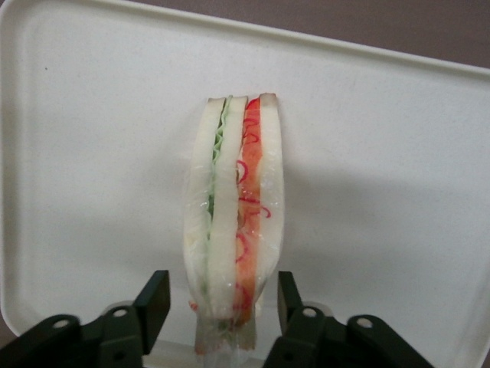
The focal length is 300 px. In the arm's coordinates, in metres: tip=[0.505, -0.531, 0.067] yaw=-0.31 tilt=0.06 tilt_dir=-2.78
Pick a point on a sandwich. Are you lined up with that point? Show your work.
Sandwich: pixel (233, 221)
Where the gripper would land: (225, 283)
Error right in the picture ≈ 0.006 m
Error up in the picture ≈ 0.038 m
Picture right, in the arm's axes = (cos(yaw), sin(yaw)) = (cos(-0.31), sin(-0.31)) = (0.952, -0.305)
Picture up, in the arm's axes = (-sin(yaw), cos(yaw)) = (0.305, 0.952)
Move = error right × picture right + error up × picture up = 0.006 × (0.952, -0.305) + 0.038 × (0.305, 0.952) = (0.017, 0.034) m
Goal = tip + move = (0.505, -0.531) + (0.017, 0.034) = (0.522, -0.497) m
Distance to move = √(0.017² + 0.034²) = 0.038 m
Lined up (within 0.02 m)? 0.038 ≥ 0.02, so no
